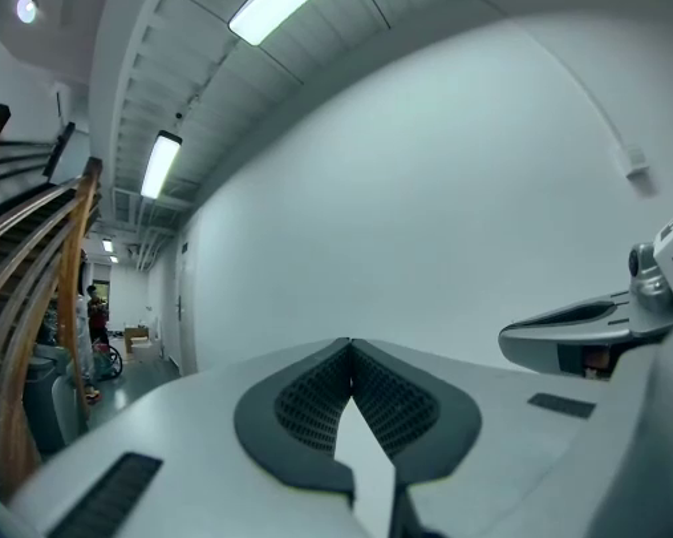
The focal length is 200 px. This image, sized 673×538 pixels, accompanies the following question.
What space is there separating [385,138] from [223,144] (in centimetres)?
187.4

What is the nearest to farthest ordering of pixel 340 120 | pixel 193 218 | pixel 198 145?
pixel 340 120 → pixel 198 145 → pixel 193 218

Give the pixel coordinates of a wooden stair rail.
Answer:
[20, 246]

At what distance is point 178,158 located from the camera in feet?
5.882

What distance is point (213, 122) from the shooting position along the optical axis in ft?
4.652

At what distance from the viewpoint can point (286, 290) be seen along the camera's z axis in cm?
102.9

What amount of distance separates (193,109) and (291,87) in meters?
0.893

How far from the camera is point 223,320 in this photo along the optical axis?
1505mm

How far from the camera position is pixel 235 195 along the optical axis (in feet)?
5.075

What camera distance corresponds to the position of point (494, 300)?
478mm

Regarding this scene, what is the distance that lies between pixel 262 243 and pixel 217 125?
1372 millimetres

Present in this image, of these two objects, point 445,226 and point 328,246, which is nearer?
point 445,226

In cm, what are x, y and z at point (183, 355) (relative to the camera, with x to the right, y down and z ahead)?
(-215.2, 126.9, 242.9)

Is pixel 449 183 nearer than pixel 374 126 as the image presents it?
Yes

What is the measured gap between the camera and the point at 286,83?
1141 millimetres

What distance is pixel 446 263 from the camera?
0.569 metres

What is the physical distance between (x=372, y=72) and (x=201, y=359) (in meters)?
2.854

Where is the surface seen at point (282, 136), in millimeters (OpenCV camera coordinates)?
(-400, -923, 1210)
